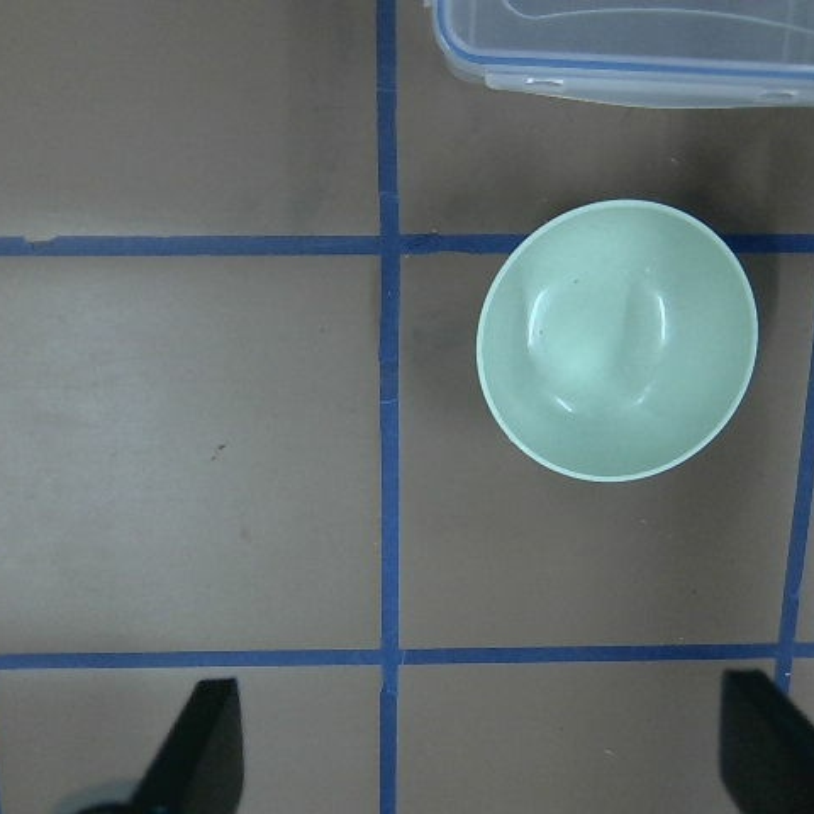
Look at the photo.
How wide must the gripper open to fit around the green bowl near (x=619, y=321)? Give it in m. 0.134 metres
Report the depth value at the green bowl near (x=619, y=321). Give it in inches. 16.7 inches
